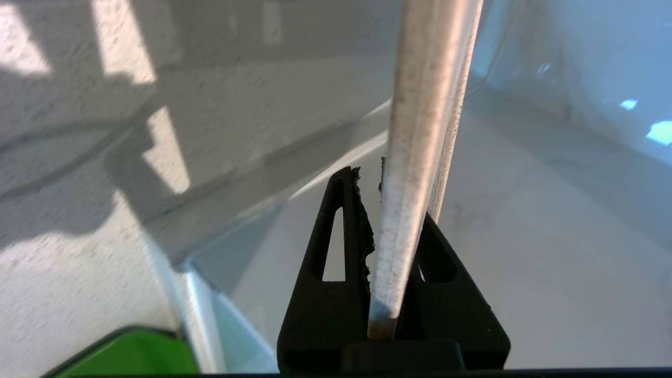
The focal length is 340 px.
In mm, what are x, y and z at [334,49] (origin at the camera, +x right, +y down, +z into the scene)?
(-1, -143, 347)

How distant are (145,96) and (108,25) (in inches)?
1.88

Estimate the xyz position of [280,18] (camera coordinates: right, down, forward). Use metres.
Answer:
(-0.045, -0.138, 0.274)

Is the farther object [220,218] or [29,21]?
[220,218]

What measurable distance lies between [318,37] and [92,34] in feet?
0.61

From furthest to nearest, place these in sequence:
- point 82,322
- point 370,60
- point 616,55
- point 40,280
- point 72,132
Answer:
1. point 616,55
2. point 370,60
3. point 82,322
4. point 40,280
5. point 72,132

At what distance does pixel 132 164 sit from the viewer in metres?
0.25

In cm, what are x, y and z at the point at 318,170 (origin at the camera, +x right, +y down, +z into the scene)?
(-2.1, -2.2, 40.8)

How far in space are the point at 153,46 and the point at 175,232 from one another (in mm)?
154

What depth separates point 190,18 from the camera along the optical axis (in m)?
0.22

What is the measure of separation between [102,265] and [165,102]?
0.467 ft

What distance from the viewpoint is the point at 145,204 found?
27.1cm

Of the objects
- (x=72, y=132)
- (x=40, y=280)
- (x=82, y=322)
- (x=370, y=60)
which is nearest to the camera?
(x=72, y=132)

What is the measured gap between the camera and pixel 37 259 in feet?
0.75

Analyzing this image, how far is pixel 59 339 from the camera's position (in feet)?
0.90

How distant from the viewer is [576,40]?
0.54 metres

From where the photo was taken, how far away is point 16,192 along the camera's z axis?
0.20 m

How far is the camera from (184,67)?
23.7 cm

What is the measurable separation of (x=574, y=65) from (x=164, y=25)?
2.060 ft

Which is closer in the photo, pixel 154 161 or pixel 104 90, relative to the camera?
pixel 104 90

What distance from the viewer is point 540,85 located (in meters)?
0.61

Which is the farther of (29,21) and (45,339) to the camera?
(45,339)

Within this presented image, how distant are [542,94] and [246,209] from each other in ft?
1.91
